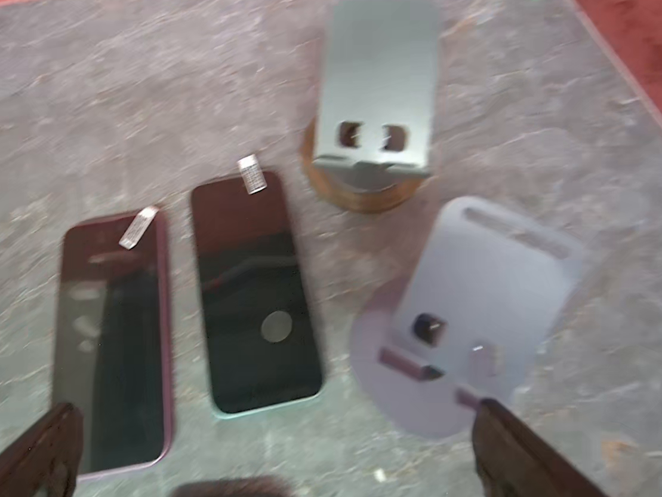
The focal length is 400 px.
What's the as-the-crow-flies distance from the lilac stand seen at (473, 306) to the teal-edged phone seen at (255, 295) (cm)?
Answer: about 13.0cm
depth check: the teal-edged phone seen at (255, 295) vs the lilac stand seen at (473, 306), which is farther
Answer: the teal-edged phone
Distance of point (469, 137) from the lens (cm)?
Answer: about 32.8cm
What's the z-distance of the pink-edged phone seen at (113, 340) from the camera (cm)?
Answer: about 24.5cm
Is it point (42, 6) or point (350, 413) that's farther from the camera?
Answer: point (42, 6)
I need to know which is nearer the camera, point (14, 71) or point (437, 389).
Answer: point (437, 389)
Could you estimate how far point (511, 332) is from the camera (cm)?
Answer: about 19.9cm
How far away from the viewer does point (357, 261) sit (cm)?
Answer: about 28.6cm
